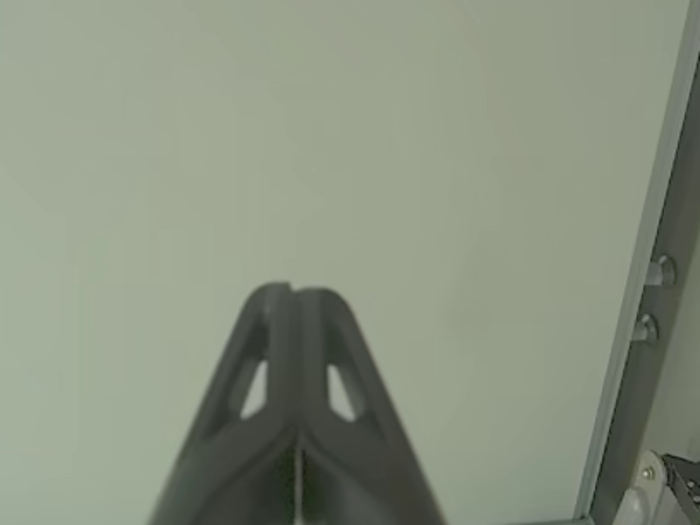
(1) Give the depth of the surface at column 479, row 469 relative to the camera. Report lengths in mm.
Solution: The surface at column 479, row 469 sits about 1090 millimeters away.
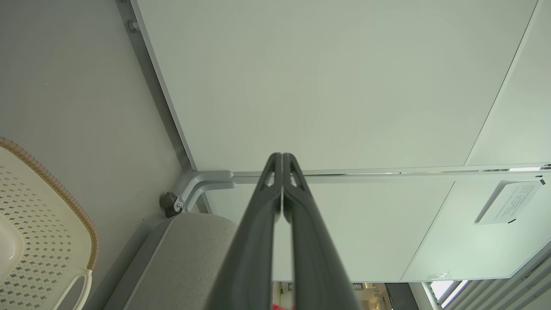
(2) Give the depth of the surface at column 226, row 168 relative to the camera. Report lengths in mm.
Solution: The surface at column 226, row 168 sits about 943 millimeters away.
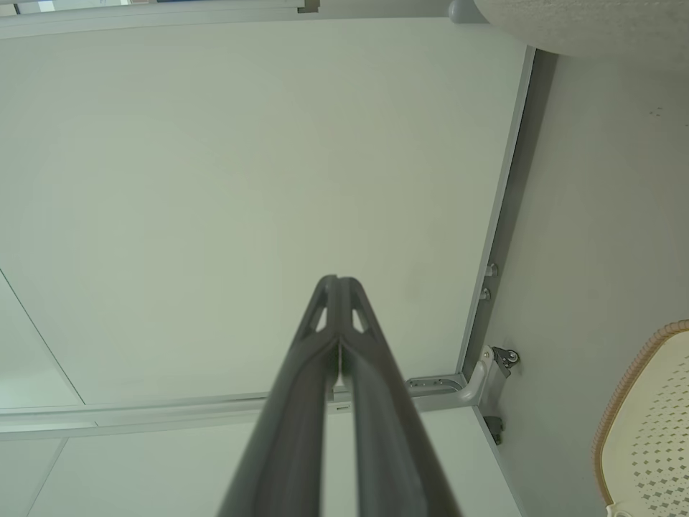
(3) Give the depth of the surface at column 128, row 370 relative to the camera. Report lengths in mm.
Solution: The surface at column 128, row 370 sits about 990 millimeters away.
